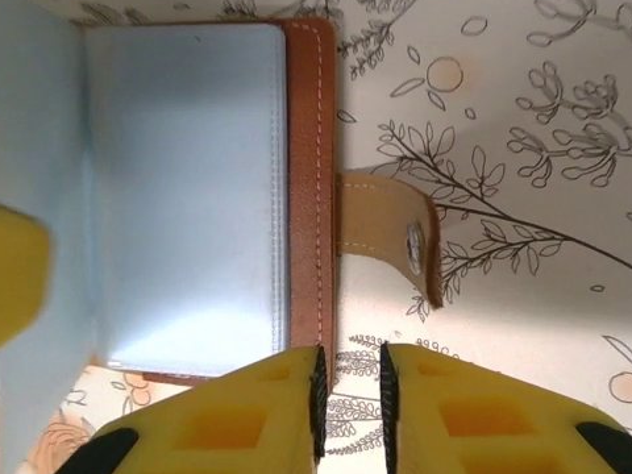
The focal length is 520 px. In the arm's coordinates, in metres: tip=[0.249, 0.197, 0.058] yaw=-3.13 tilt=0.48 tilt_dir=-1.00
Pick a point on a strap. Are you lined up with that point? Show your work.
Strap: pixel (383, 227)
Spot straight below the gripper: (397, 297)
Offset right in the image: about -0.004 m
Offset up in the image: about 0.020 m
Image right, in the arm's axes = (cos(yaw), sin(yaw)) = (cos(-3.13), sin(-3.13)) = (-1.000, -0.012)
Image up, in the arm's axes = (-sin(yaw), cos(yaw)) = (0.012, -1.000)
Move = offset right * image right + offset up * image up = -0.004 * (-1.000, -0.012) + 0.020 * (0.012, -1.000) = (0.004, -0.020) m
Target = tip + move = (0.249, 0.197) + (0.004, -0.020) = (0.253, 0.177) m
Distance to move = sqrt(0.004^2 + (-0.020)^2) = 0.02040 m
Lined up (within 0.02 m)? 0.02040 >= 0.02, so no
